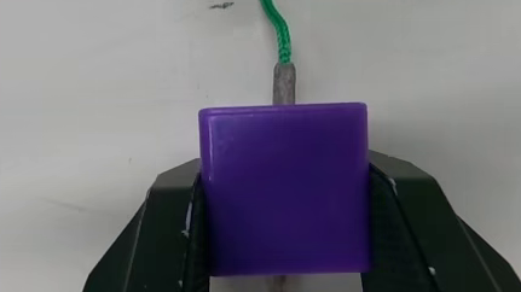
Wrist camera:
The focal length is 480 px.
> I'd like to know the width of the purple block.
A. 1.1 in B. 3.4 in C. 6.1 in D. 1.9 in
A
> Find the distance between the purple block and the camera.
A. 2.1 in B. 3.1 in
B
